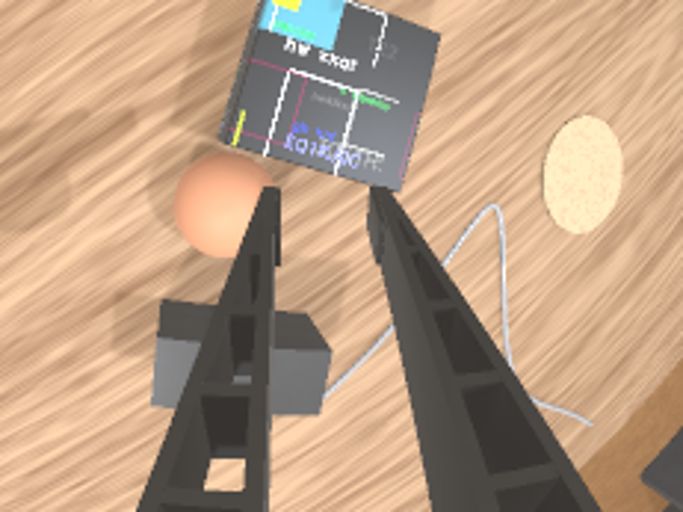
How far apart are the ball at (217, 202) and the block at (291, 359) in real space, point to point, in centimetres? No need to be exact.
9 cm

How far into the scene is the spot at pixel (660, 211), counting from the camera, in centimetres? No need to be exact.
41 cm

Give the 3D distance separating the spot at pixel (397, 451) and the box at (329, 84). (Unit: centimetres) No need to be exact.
28 cm

